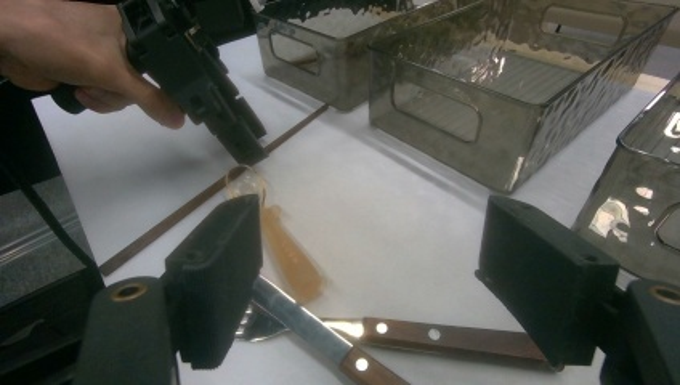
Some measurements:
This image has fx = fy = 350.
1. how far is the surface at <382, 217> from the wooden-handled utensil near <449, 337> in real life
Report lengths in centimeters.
approximately 9.9 cm
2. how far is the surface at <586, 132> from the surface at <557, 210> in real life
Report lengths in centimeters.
approximately 11.7 cm
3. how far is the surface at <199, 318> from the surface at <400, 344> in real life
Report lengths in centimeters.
approximately 13.6 cm
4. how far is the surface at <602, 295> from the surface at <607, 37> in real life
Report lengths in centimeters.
approximately 42.9 cm
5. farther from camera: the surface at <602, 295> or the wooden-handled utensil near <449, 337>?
the wooden-handled utensil near <449, 337>
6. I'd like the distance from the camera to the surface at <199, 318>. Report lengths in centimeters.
approximately 6.7 cm
